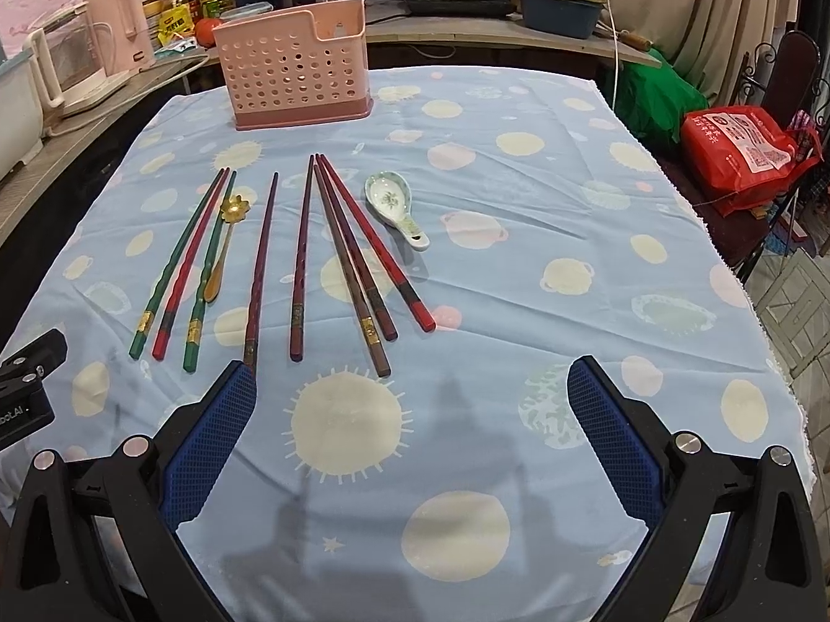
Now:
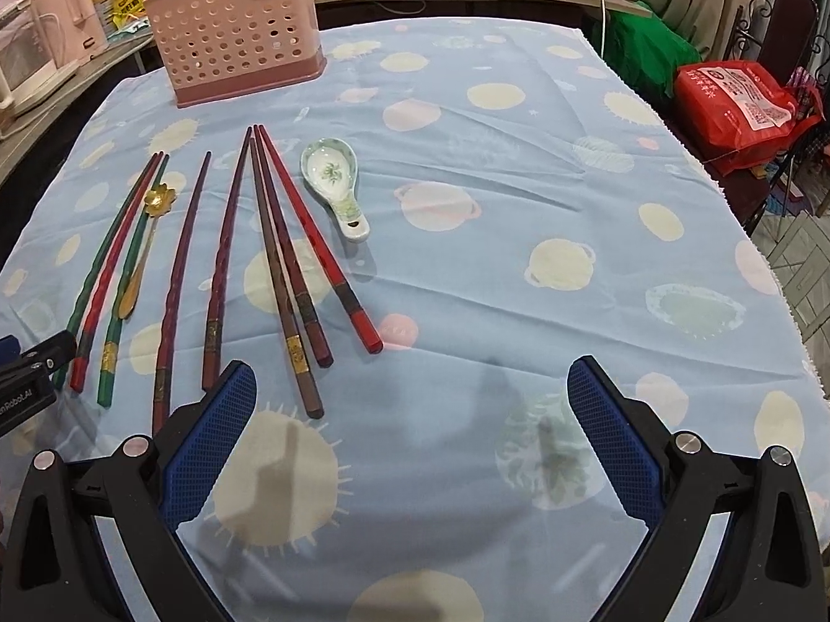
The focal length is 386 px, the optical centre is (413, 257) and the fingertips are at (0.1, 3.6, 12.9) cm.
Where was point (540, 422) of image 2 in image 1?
[550, 384]
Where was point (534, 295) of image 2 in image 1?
[547, 297]
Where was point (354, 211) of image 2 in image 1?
[415, 228]
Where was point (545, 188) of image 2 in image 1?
[558, 220]
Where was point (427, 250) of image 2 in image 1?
[467, 262]
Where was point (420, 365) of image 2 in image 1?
[463, 341]
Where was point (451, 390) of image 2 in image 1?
[486, 359]
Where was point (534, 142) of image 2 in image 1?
[551, 184]
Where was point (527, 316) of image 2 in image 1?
[542, 311]
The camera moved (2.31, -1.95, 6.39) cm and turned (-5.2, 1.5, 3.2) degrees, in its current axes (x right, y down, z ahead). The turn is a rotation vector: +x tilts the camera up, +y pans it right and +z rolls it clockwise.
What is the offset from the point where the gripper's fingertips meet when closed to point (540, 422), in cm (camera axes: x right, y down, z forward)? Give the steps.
Match in image 1: (550, 384)
Lens distortion: large, but it has little effect on this depth
Corrected for the turn = (550, 384) rotated by (5.2, -1.5, -3.2) degrees = (541, 338)
Disparity in y = 338 - 422 = -84 px
Pixels from centre = 338 - 257 = 81 px
Depth = (focal length * move down - pixels from centre * move ahead) / disparity = (386 * (-1.95) - 81 * 6.39) / (-84) = (-752.7 - 517.59) / (-84) = -1270.29 / (-84) = 15.1 cm
Right of the camera ~ 5.5 cm
Down from the camera ~ 7.2 cm
From the fingertips = (right, down, depth) - fingertips = (5.5, 7.2, 15.1) - (0.1, 3.6, 12.9) = (5.4, 3.6, 2.2) cm
Would closing now pinch that exact spot? no
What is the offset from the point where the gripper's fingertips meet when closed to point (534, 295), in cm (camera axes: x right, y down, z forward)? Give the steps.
Match in image 1: (547, 297)
Lens distortion: small
Corrected for the turn = (547, 297) rotated by (5.2, -1.5, -3.2) degrees = (536, 254)
Disparity in y = 254 - 295 = -41 px
Pixels from centre = 254 - 257 = -3 px
Depth = (focal length * move down - pixels from centre * move ahead) / disparity = (386 * (-1.95) - (-3) * 6.39) / (-41) = (-752.7 - (-19.17)) / (-41) = -733.53 / (-41) = 17.9 cm
Right of the camera ~ 5.8 cm
Down from the camera ~ 1.8 cm
From the fingertips = (right, down, depth) - fingertips = (5.8, 1.8, 17.9) - (0.1, 3.6, 12.9) = (5.7, -1.8, 5.0) cm
Would closing now pinch that exact spot? no
